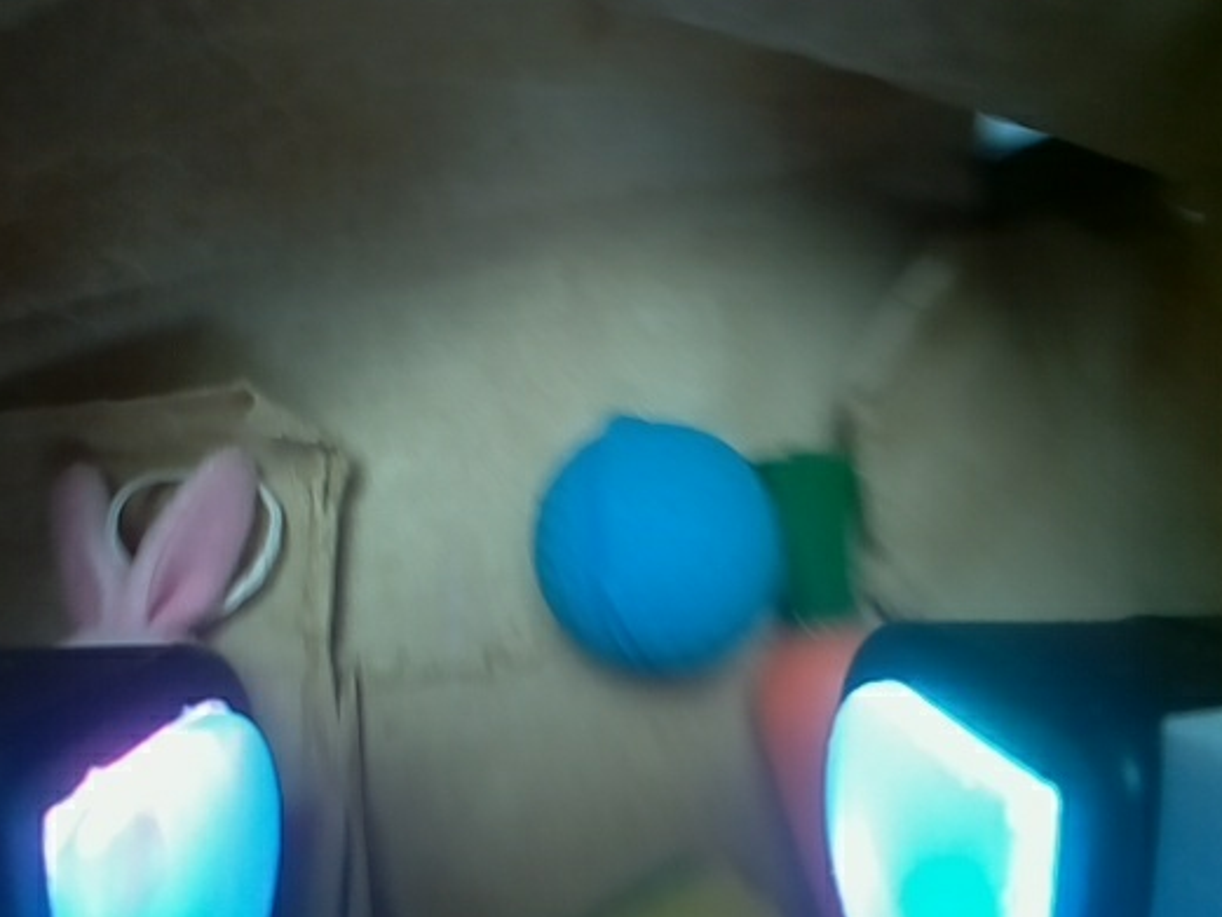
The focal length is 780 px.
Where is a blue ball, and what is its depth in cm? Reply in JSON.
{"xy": [660, 538], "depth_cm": 11.3}
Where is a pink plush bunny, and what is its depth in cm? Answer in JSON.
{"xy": [158, 596], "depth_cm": 12.4}
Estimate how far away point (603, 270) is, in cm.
15.4
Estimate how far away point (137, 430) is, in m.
0.135
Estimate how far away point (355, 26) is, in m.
0.111
